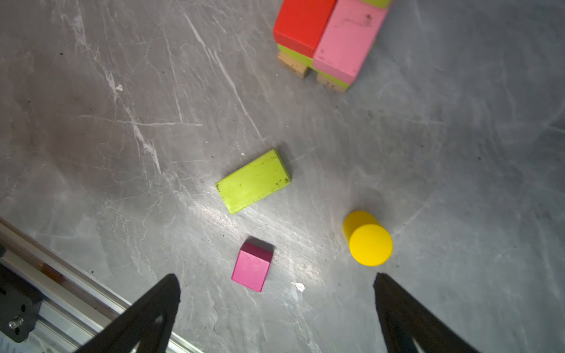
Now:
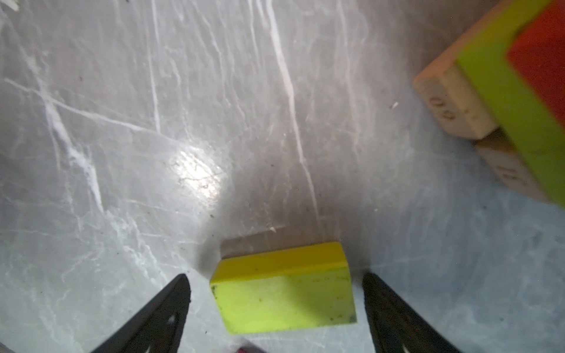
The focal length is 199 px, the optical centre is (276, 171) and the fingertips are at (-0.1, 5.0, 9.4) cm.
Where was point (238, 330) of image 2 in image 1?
[235, 210]
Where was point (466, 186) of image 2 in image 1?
[323, 99]
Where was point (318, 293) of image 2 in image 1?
[265, 170]
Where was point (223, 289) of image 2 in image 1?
[222, 184]
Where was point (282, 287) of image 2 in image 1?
[248, 173]
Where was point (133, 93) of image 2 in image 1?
[169, 108]
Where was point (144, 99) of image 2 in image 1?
[174, 109]
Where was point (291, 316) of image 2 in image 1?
[257, 189]
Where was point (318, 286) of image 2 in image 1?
[264, 166]
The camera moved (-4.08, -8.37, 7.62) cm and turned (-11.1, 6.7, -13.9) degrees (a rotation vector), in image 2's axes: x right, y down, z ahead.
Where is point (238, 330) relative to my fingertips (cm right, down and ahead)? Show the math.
Same point in image 1: (235, 210)
Lens distortion: small
Without the rotation = (235, 210) rotated by (11.1, -6.7, 13.9) degrees = (207, 158)
Disparity in y = 158 - 330 = -172 px
Pixels from centre = 158 - 171 = -13 px
Depth = (focal length * move down - pixels from centre * move ahead) / disparity = (199 * (-8.37) - (-13) * 7.62) / (-172) = (-1665.63 - (-99.06)) / (-172) = -1566.57 / (-172) = 9.1 cm
Right of the camera ~ -1.7 cm
Down from the camera ~ 6.9 cm
Offset = (right, down, depth) - fingertips = (-1.7, 6.9, 9.1) - (-0.1, 5.0, 9.4) = (-1.6, 1.9, -0.3) cm
If I closed now, would that point be between the fingertips? maybe
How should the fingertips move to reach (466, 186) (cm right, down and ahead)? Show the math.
Same point in image 1: (323, 99)
Lens distortion: small
Without the rotation = (323, 99) rotated by (11.1, -6.7, 13.9) degrees = (324, 67)
Disparity in x = 324 - 466 = -142 px
Pixels from centre = 324 - 276 = 48 px
Depth = (focal length * move right - pixels from centre * move ahead) / disparity = (199 * (-4.08) - 48 * 7.62) / (-142) = (-811.92 - 365.76) / (-142) = -1177.68 / (-142) = 8.3 cm
Right of the camera = (x - centre x) * depth / focal length = (466 - 276) * 8.3 / 199 = 7.9 cm
Down from the camera = (y - centre y) * depth / focal length = (186 - 171) * 8.3 / 199 = 0.6 cm
Offset = (right, down, depth) - fingertips = (7.9, 0.6, 8.3) - (-0.1, 5.0, 9.4) = (8.0, -4.4, -1.1) cm
If I closed now, would that point be between the fingertips? no
